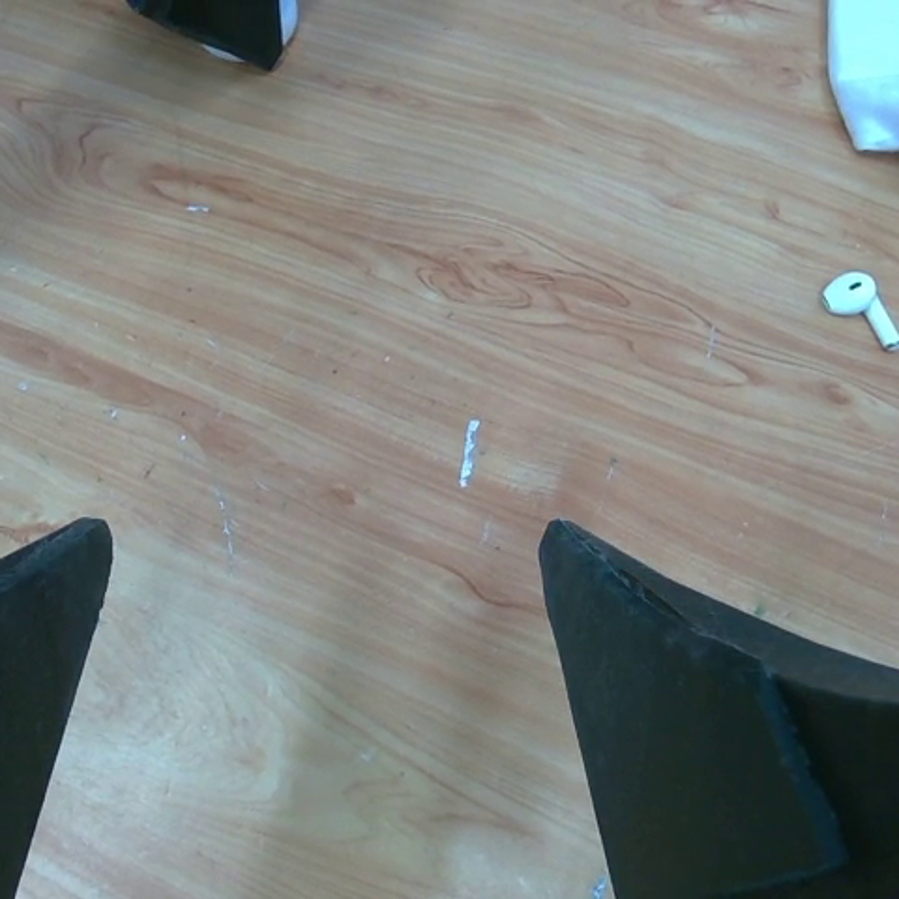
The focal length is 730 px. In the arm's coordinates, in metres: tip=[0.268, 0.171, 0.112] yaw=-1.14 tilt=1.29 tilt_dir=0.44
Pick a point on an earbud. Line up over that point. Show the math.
Earbud: pixel (853, 294)
Where the gripper would land: (347, 627)
Gap right in the picture: about 0.189 m
Gap up in the picture: about 0.118 m
Picture right, in the arm's axes = (cos(yaw), sin(yaw)) = (cos(-1.14), sin(-1.14)) = (0.418, -0.909)
Picture up, in the arm's axes = (-sin(yaw), cos(yaw)) = (0.909, 0.418)
Move = gap right * picture right + gap up * picture up = 0.189 * (0.418, -0.909) + 0.118 * (0.909, 0.418) = (0.186, -0.122) m
Target = tip + move = (0.268, 0.171) + (0.186, -0.122) = (0.454, 0.049) m
Distance to move = sqrt(0.186^2 + (-0.122)^2) = 0.222 m
Lined up before the move (within 0.02 m)? 0.222 >= 0.02, so no
